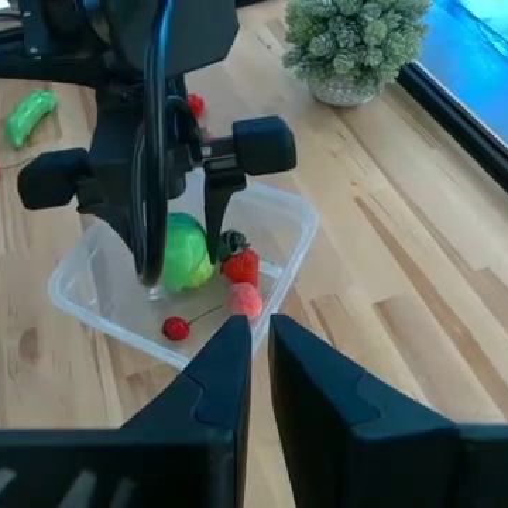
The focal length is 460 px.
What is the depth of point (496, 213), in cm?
43.7
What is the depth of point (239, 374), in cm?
7.3
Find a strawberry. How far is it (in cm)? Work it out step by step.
Pixel: (240, 268)
Edges: (222, 267), (258, 267)
Size in pixels = 258 - 222 = 36 px
Actual size ≈ 3.2 cm
Distance from the camera = focal length × actual size / size in pixels = 460 × 3.2 / 36 = 40.9 cm
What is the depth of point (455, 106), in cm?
51.7
